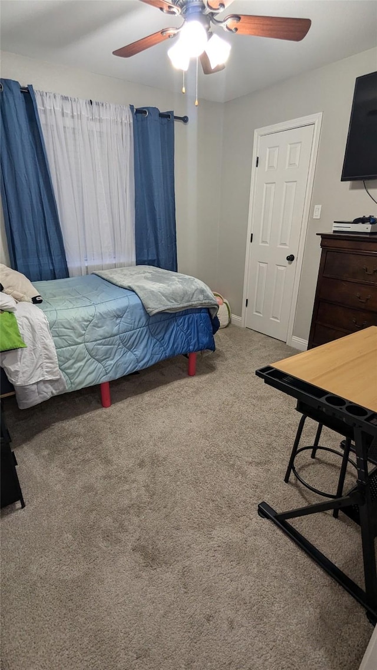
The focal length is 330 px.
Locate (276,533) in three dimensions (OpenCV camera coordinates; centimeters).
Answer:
(40, 90, 149)

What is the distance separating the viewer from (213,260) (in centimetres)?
424

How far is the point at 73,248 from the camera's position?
10.1 feet

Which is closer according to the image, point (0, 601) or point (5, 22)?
point (0, 601)

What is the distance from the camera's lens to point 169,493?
1.69 m

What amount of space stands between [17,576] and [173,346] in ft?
5.43

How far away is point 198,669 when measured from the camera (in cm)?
105

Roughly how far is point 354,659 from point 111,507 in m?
1.09

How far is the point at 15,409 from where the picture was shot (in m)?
2.36

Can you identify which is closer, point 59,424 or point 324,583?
point 324,583

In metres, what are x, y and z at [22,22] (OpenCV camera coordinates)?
(-1.08, -2.03, 2.12)

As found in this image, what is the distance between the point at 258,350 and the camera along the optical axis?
340 centimetres

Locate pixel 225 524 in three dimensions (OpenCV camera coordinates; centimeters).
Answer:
(17, 88, 153)

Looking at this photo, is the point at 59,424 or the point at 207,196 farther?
the point at 207,196

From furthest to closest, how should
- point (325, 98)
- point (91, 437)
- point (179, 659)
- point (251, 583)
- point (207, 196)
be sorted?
point (207, 196), point (325, 98), point (91, 437), point (251, 583), point (179, 659)

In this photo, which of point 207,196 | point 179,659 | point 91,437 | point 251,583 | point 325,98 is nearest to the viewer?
point 179,659

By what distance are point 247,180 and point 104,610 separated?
3784 mm

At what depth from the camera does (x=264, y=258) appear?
3633 mm

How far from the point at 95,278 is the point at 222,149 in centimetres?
228

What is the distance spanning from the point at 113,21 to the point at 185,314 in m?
1.99

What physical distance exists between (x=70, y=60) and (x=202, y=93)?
1.36 meters

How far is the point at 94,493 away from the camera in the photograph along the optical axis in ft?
5.53

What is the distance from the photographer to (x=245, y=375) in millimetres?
2881
